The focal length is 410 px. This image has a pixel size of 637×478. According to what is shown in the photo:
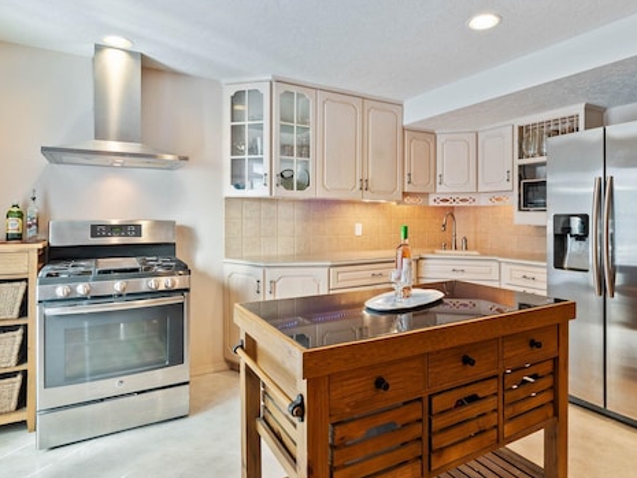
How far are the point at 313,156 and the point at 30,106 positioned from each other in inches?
76.9

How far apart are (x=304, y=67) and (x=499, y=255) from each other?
2.37m

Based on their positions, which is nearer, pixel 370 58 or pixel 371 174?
pixel 370 58

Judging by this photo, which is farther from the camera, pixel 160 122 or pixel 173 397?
pixel 160 122

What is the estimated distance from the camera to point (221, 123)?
3.37 metres

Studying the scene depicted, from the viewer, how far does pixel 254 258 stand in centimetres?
340

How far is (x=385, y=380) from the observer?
1.30 meters

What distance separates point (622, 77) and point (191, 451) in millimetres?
3297

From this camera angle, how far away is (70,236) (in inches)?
113

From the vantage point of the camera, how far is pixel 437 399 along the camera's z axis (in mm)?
1397

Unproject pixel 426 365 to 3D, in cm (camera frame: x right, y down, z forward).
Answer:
(37, 42, 137)

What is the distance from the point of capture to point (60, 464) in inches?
86.9

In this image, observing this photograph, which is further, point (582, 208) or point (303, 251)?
point (303, 251)

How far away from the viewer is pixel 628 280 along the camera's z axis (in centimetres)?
227

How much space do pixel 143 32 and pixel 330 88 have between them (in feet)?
4.84

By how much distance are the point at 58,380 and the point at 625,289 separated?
3219 millimetres

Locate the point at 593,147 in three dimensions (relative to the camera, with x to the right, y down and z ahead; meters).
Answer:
(1.70, -0.57, 2.39)

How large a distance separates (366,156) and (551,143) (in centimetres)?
151

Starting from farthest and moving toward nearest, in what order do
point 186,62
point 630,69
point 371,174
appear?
point 371,174 → point 186,62 → point 630,69

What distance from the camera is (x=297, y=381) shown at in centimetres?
124

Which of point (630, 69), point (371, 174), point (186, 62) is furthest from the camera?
point (371, 174)

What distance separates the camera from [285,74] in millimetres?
3128

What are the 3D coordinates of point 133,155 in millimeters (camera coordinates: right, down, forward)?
(-1163, -535, 2679)
